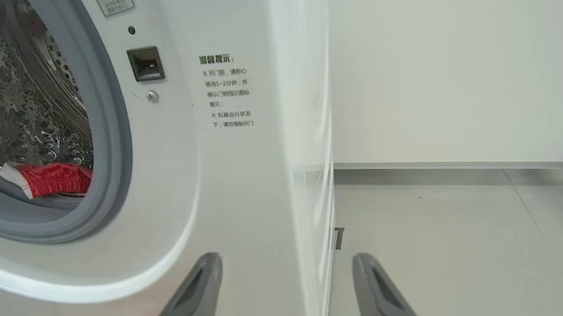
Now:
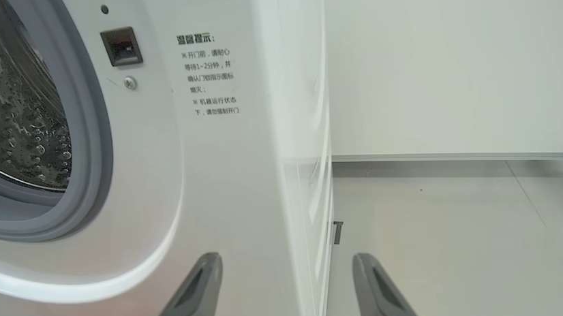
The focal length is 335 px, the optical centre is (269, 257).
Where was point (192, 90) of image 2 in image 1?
[211, 104]
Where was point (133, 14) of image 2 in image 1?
[159, 35]
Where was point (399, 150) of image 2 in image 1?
[399, 158]
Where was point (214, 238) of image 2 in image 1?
[225, 241]
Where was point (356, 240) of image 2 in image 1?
[357, 245]
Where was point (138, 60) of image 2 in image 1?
[160, 76]
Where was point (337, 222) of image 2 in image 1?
[338, 228]
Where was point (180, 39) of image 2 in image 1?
[202, 59]
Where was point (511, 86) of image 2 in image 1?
[508, 97]
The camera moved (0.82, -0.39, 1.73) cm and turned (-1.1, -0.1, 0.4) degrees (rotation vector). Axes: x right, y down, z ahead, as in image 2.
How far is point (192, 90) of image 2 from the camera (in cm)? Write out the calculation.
Same point in image 1: (211, 104)
Lens distortion: small
Corrected for the turn = (211, 104) rotated by (1.1, 0.1, -0.4) degrees = (210, 97)
Parallax in x = 210 - 192 = 18 px
Pixels from centre = 210 - 269 = -59 px
Depth = (focal length * move right - pixels from centre * move ahead) / parallax = (335 * 0.82 - (-59) * 1.73) / 18 = (274.7 - (-102.07)) / 18 = 376.77 / 18 = 20.9 cm
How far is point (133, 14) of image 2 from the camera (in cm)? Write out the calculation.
Same point in image 1: (159, 35)
Lens distortion: small
Corrected for the turn = (159, 35) rotated by (1.1, 0.1, -0.4) degrees = (157, 27)
Parallax in x = 157 - 133 = 24 px
Pixels from centre = 157 - 269 = -112 px
Depth = (focal length * move right - pixels from centre * move ahead) / parallax = (335 * 0.82 - (-112) * 1.73) / 24 = (274.7 - (-193.76)) / 24 = 468.46 / 24 = 19.5 cm
